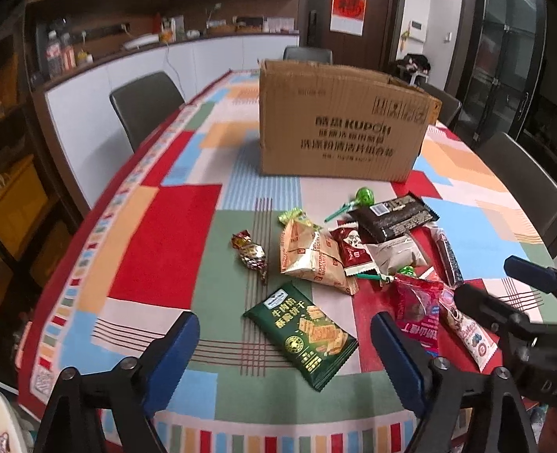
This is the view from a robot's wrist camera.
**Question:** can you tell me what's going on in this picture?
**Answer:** a robot with black grippers is at a table with a colorful patchwork cloth, where various wrapped snacks and a box are laid out.

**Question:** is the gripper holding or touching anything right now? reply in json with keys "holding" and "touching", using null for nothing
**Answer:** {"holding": null, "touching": null}

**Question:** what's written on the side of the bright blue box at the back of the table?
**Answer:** the box at the back is actually brown cardboard, and it has dark chinese characters printed on it.

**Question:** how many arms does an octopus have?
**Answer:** eight

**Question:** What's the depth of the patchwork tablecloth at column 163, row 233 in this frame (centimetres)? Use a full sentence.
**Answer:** The camera is separated from the patchwork tablecloth at column 163, row 233 by 26 centimetres.

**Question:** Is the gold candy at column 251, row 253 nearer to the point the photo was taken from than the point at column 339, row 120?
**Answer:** yep

